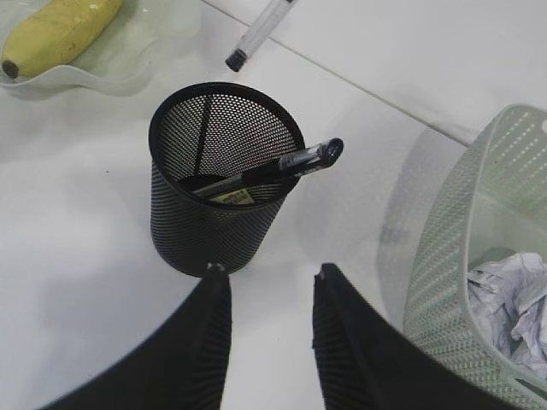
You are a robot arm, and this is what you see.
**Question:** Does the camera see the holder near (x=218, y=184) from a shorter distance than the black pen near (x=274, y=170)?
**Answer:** no

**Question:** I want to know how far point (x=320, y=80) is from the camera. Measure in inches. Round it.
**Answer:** about 16 in

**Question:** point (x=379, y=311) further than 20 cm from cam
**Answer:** yes

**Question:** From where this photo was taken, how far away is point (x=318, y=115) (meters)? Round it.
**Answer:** about 0.39 m

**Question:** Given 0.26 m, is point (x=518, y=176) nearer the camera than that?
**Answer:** no

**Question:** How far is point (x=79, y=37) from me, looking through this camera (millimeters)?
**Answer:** about 332 mm

